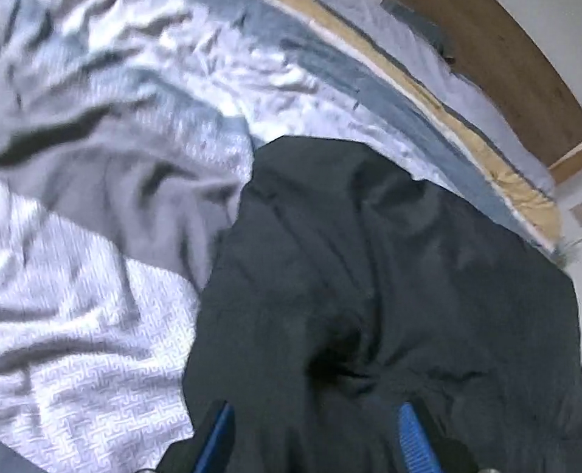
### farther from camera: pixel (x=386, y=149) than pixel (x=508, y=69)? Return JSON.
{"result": false}

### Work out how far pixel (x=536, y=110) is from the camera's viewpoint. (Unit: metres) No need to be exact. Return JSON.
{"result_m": 1.4}

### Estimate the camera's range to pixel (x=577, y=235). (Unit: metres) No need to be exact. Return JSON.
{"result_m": 1.7}

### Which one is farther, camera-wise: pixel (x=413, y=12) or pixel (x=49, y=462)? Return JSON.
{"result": "pixel (x=413, y=12)"}

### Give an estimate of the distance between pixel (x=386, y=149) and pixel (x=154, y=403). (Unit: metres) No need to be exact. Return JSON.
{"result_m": 0.6}

